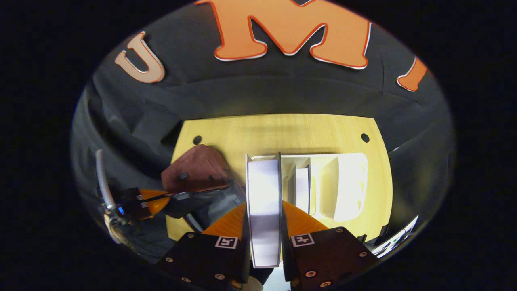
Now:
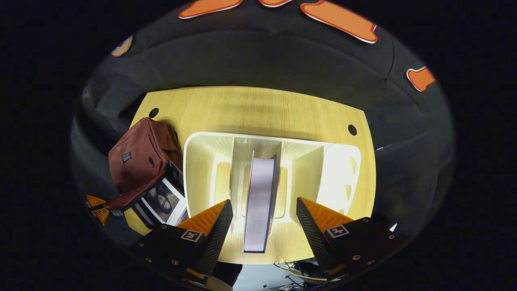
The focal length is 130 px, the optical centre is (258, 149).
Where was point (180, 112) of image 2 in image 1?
[223, 138]
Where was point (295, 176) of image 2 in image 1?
[322, 181]
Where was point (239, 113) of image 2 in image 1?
[273, 137]
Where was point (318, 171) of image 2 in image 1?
[336, 175]
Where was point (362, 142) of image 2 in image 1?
[375, 147]
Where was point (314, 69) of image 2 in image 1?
[325, 96]
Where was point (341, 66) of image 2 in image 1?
[344, 91]
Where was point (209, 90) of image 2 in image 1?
[244, 119]
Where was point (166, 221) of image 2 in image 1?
hidden
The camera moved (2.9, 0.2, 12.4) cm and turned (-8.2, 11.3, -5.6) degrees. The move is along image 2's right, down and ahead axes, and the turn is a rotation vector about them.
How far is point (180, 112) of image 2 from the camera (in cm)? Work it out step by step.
In image 1: (223, 138)
Lens distortion: too large to triangulate
Estimated depth ≈ 40.6 cm
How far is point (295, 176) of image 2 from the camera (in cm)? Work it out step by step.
In image 1: (322, 181)
Lens distortion: too large to triangulate
Estimated depth ≈ 35.6 cm
